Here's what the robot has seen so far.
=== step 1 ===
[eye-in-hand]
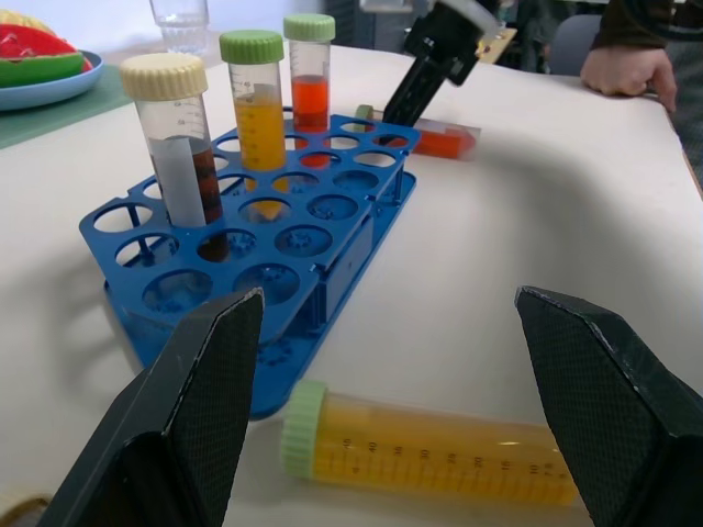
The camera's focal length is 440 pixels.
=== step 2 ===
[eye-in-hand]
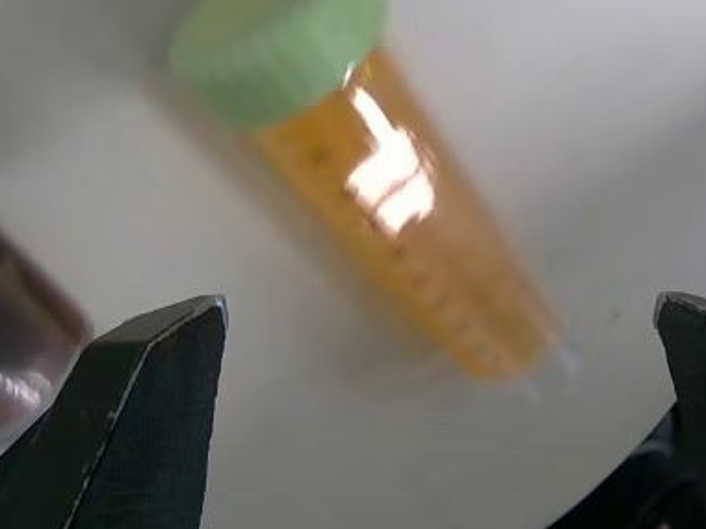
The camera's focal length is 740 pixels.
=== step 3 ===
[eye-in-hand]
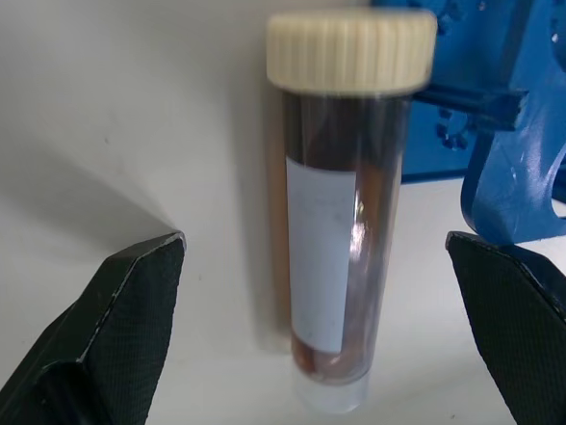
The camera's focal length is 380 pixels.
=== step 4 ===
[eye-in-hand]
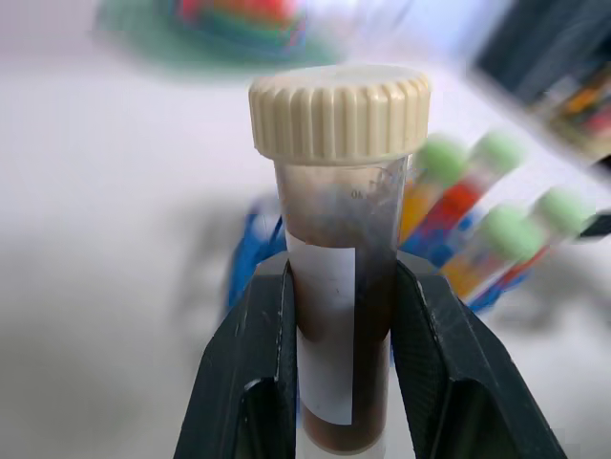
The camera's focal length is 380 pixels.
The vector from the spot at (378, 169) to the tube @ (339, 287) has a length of 2.5 cm.
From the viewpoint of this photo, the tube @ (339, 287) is 7.9 cm away.
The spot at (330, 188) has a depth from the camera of 7.1 cm.
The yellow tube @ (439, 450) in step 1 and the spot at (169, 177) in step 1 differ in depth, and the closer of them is the yellow tube @ (439, 450) in step 1.
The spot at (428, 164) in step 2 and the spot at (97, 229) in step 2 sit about 6.7 cm from each other.
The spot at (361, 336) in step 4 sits 8.5 cm from the camera.
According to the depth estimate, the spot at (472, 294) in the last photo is 28.3 cm from the camera.
